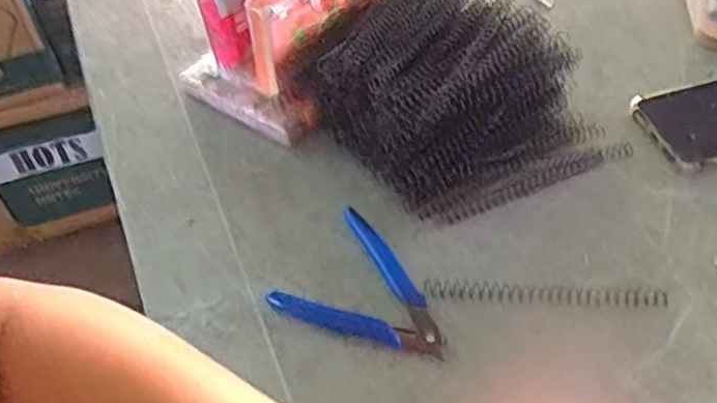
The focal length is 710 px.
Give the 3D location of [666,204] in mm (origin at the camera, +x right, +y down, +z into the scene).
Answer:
(230, 2, 513)

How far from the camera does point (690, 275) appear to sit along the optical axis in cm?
47.2

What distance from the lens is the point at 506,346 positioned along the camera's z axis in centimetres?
45.0

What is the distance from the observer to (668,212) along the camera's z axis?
50.8cm

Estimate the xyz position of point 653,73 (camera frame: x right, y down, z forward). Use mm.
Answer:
(265, -115, 612)

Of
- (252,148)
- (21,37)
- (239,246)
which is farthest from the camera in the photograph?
(21,37)

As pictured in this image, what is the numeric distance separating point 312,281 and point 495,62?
0.203m

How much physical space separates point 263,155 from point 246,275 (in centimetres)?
10.8

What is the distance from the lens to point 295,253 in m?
0.498

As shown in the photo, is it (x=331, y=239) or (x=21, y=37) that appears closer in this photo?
(x=331, y=239)

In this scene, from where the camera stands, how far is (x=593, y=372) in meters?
0.436

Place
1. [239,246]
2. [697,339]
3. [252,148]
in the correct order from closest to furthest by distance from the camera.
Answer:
[697,339]
[239,246]
[252,148]

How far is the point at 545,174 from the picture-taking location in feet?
1.722

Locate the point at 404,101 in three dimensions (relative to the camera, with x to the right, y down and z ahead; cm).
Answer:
(3.2, -6.9, 47.8)

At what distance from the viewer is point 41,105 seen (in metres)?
1.293

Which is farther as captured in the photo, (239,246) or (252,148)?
(252,148)

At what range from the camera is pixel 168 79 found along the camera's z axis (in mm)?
618

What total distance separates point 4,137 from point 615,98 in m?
1.136

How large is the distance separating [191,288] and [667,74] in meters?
0.442

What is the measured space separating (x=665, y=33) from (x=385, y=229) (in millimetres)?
354

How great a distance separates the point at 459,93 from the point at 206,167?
20.7cm

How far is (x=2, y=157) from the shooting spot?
4.466ft
